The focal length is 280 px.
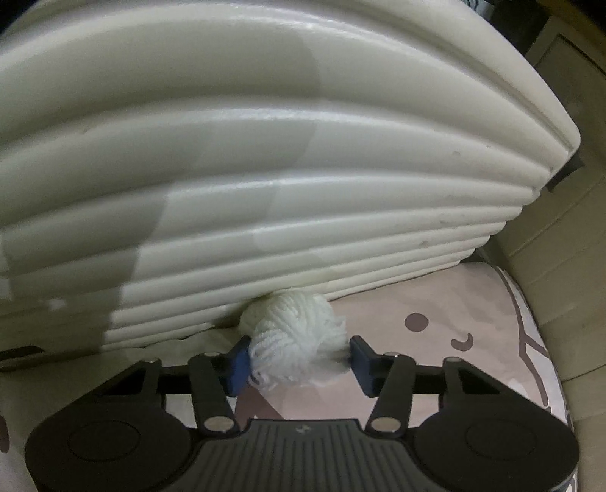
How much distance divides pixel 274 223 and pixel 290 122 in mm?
46

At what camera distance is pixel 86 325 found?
116 mm

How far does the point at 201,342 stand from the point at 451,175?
0.171 meters

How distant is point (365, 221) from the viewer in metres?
0.129

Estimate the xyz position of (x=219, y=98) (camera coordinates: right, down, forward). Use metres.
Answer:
(-0.019, -0.040, 0.053)

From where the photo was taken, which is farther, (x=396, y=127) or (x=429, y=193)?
(x=429, y=193)

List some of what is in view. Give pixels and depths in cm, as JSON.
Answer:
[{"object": "ribbed cream panel", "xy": [265, 151], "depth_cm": 7.3}, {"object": "white yarn ball", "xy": [296, 329], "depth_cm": 13.4}, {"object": "pink cartoon mat", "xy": [436, 322], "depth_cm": 22.8}]

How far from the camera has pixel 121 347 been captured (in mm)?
153

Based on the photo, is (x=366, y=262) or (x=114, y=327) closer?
(x=114, y=327)

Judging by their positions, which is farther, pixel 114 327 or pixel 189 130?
pixel 114 327

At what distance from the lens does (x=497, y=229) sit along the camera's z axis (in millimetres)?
221

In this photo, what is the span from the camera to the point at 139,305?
0.405ft

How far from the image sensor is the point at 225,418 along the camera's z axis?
6.4 cm

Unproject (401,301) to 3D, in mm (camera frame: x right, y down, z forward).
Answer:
(84, 21, 230)

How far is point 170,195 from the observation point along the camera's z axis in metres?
0.074

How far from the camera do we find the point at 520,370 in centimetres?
22.8

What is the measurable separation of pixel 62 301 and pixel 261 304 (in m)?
0.104

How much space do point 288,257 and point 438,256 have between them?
157 mm
